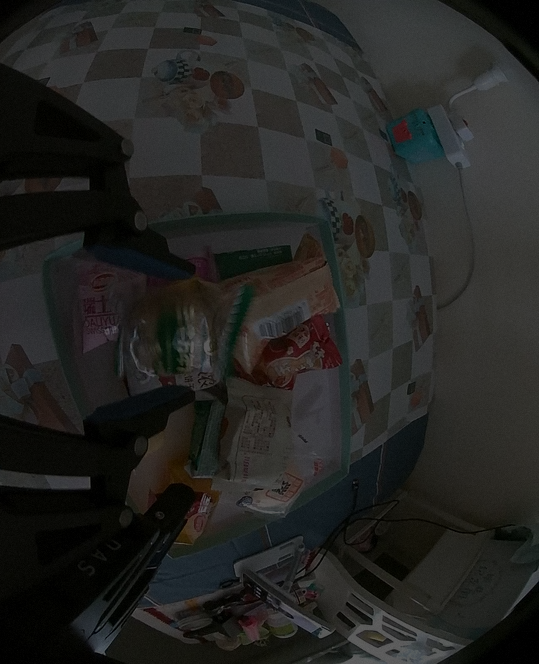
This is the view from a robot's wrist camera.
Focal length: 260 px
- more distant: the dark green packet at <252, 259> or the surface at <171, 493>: dark green packet at <252, 259>
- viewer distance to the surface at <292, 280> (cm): 15.1
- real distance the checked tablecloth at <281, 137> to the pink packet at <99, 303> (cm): 23.9
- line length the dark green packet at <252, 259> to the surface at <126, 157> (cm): 12.7
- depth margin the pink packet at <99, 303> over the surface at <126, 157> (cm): 5.6
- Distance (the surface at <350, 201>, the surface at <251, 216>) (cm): 15.4
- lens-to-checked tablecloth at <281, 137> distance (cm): 21.1
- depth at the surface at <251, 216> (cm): 18.3
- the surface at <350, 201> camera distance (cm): 25.9
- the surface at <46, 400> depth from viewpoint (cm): 14.5
